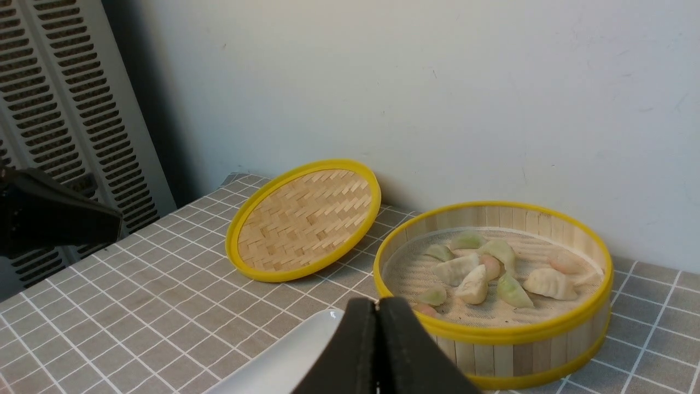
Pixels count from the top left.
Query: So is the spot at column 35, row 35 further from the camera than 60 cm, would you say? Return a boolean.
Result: true
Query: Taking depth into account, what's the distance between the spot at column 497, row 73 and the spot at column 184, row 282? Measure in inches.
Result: 18.5 in
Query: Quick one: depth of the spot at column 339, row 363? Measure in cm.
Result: 7.3 cm
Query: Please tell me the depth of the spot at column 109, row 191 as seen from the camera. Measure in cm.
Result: 110.2 cm
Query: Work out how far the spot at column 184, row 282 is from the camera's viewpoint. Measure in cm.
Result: 65.0 cm
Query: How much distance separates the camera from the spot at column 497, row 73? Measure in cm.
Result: 58.3 cm
